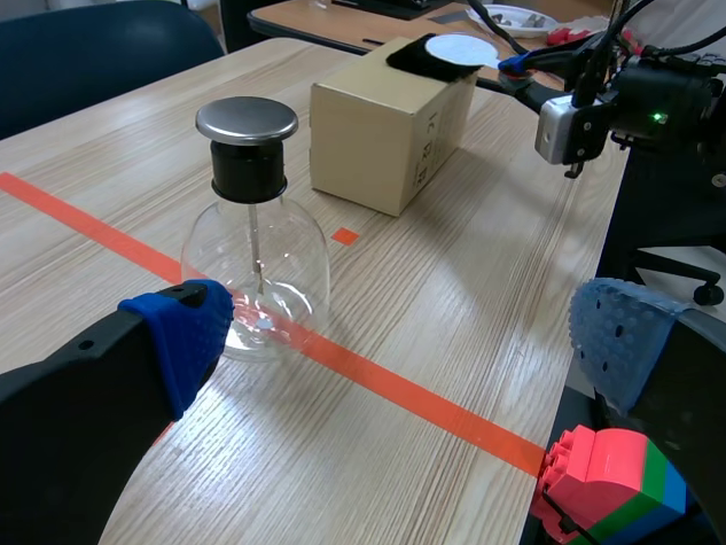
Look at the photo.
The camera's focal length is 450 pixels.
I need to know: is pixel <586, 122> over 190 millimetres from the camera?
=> Yes
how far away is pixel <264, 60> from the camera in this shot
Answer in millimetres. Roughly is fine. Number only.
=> 694
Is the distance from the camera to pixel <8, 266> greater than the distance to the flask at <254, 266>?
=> Yes
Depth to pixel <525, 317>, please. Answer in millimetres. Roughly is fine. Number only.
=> 344
